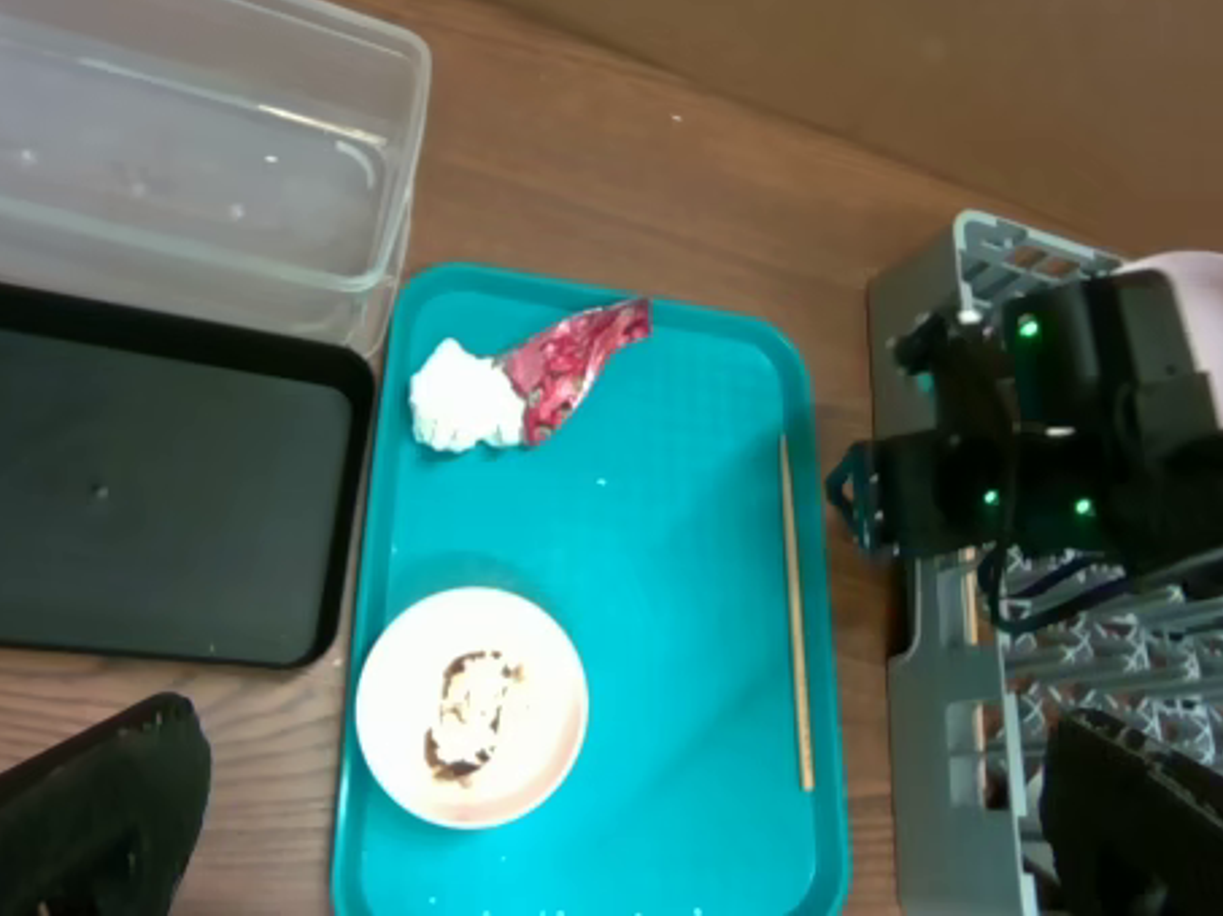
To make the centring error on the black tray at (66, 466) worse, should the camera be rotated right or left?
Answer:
right
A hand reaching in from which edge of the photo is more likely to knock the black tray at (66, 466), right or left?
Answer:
left
